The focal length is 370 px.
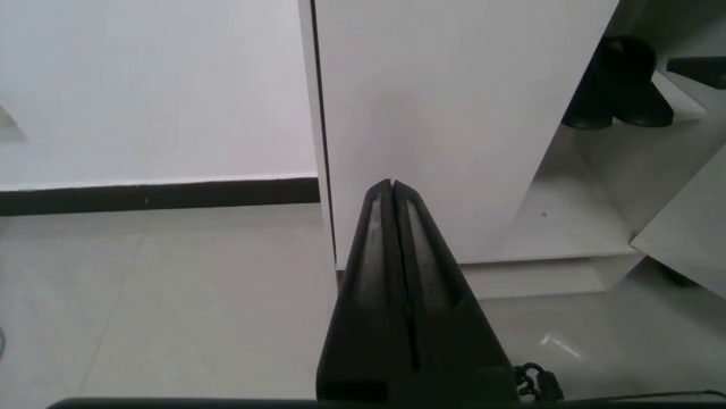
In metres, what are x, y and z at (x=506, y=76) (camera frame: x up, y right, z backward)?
(0.128, 0.142, -0.351)

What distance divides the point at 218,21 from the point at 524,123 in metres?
0.47

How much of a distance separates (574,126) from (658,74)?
229 mm

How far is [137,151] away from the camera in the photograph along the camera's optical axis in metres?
0.73

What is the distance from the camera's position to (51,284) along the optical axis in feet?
2.36

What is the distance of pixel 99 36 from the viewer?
0.57 metres

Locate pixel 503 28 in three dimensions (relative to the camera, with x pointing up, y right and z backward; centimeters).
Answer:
(15.8, 12.6, -31.8)

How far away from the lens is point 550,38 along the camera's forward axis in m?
0.33

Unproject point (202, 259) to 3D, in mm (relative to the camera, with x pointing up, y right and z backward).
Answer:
(-102, -322, -755)

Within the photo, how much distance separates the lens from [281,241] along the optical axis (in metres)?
0.78

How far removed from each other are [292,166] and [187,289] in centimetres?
31.9

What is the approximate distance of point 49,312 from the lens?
685 mm

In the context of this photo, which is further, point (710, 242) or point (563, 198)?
point (563, 198)

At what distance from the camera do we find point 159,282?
724mm

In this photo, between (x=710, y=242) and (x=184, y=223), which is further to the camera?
(x=184, y=223)

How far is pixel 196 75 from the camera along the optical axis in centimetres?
62.5

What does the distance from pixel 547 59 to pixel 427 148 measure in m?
0.14

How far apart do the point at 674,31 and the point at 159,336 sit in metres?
0.97

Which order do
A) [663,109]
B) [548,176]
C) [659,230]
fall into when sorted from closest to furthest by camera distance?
[663,109], [659,230], [548,176]

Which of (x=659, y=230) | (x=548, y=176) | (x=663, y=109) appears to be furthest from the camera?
(x=548, y=176)

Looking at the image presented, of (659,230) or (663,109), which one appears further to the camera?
(659,230)

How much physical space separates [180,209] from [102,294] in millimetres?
225

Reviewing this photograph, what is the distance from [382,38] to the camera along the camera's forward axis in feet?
1.04
